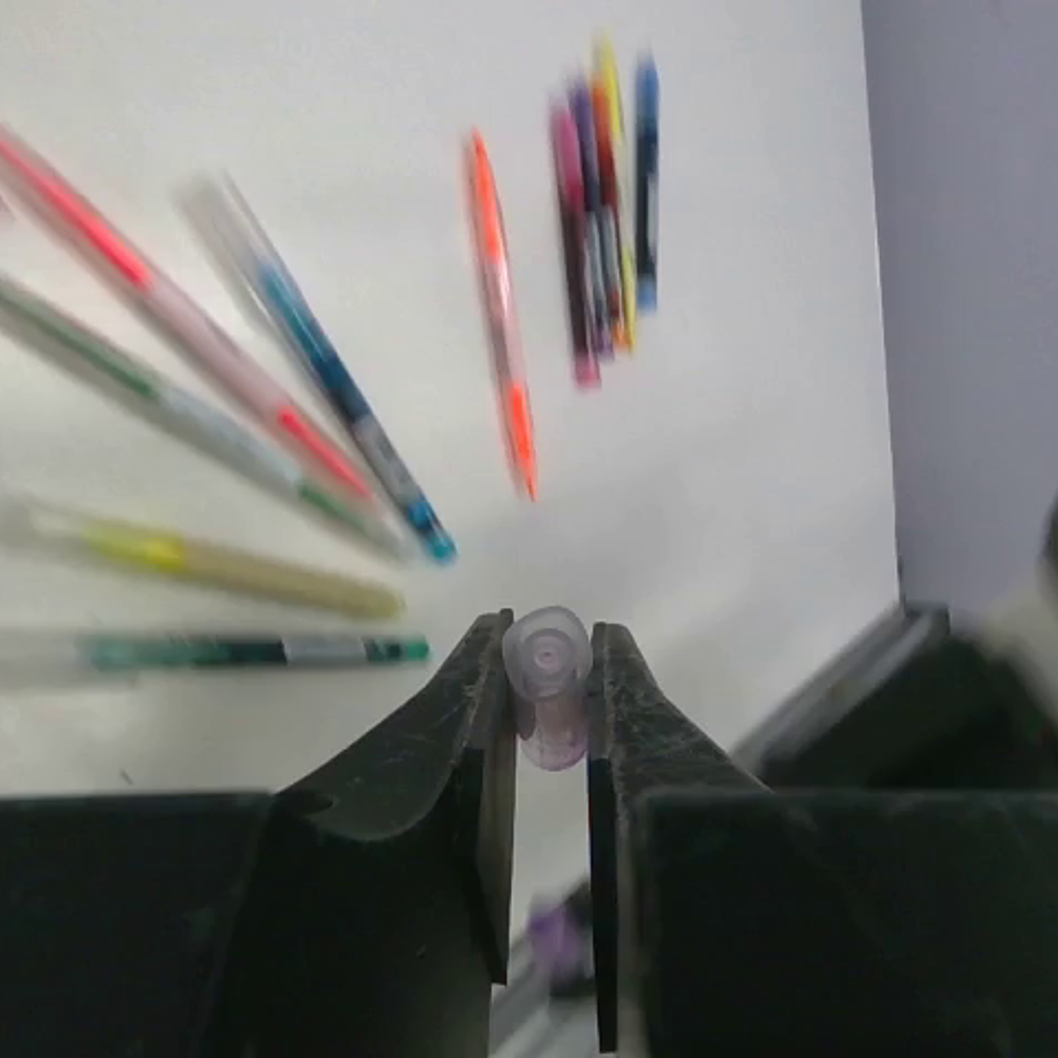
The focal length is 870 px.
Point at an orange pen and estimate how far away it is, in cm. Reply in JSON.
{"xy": [488, 225], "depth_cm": 32.3}
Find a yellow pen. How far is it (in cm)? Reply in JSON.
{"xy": [38, 523], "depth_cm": 21.0}
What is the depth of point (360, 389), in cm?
28.5
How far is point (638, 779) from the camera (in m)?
0.080
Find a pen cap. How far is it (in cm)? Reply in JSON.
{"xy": [547, 651], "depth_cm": 12.4}
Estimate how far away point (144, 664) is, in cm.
22.9
